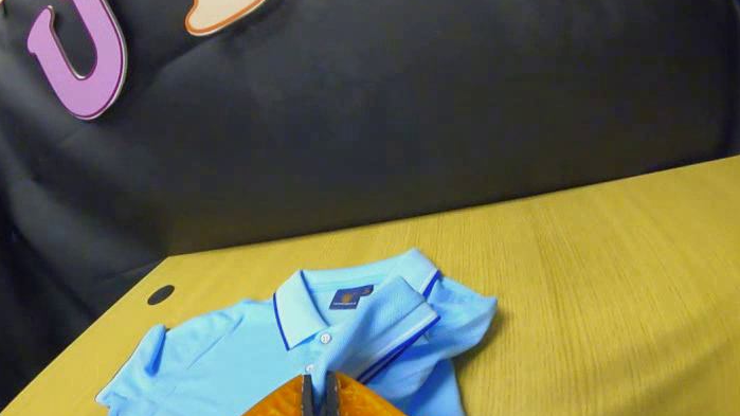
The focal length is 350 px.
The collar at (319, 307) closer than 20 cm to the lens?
no
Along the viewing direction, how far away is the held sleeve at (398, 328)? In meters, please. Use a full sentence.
The z-distance from the camera to the held sleeve at (398, 328) is 0.173 m.
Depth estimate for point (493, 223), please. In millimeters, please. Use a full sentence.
The distance from the camera to point (493, 223) is 360 mm.
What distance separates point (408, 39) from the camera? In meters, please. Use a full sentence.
Point (408, 39) lies at roughly 0.311 m from the camera.
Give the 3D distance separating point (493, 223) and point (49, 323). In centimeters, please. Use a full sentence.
The distance from point (493, 223) to point (49, 323) is 100.9 cm.
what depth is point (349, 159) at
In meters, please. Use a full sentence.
The range from the camera to point (349, 159) is 0.398 m.
